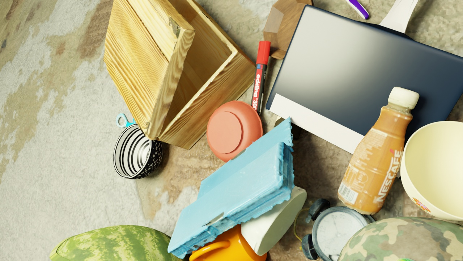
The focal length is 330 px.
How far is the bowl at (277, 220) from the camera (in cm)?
49.8
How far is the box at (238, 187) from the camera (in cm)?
51.5
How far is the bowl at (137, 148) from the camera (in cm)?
73.3
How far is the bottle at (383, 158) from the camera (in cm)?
43.7
